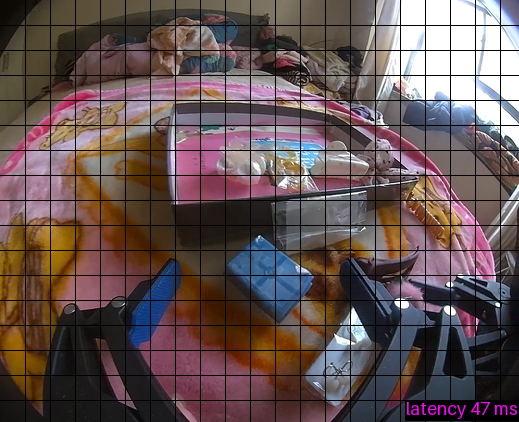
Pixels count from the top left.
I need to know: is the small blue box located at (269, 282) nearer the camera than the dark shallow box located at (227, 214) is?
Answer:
Yes
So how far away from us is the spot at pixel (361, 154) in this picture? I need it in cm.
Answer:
30.4cm
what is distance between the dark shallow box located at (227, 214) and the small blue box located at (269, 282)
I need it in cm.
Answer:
4.7cm
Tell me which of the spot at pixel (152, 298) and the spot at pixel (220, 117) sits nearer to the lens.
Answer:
The spot at pixel (152, 298)
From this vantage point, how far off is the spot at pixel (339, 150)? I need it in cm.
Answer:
22.8cm
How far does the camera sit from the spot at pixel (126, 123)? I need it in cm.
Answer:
26.4cm
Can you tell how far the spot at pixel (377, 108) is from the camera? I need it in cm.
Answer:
143.2cm
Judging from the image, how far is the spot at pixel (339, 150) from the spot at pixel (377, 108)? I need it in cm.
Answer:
176.9cm
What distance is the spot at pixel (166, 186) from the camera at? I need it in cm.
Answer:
17.1cm
